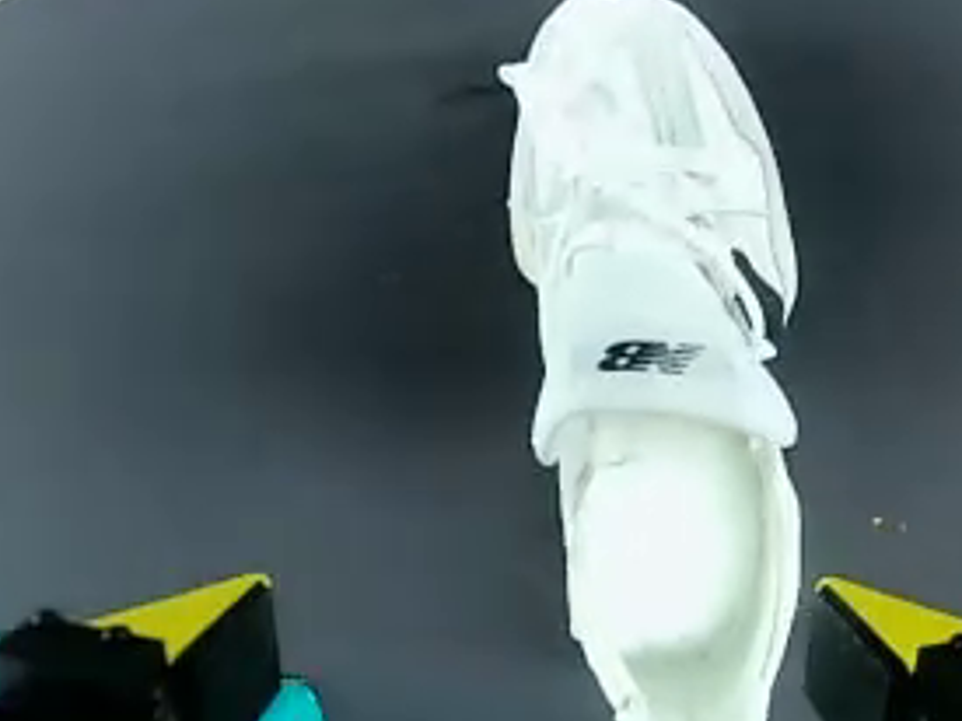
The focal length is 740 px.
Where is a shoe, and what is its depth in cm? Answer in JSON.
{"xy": [652, 246], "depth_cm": 20.4}
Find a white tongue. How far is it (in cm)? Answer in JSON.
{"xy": [638, 334], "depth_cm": 16.8}
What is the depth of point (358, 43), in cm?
31.4
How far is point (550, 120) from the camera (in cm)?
23.0
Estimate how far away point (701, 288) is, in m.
0.193
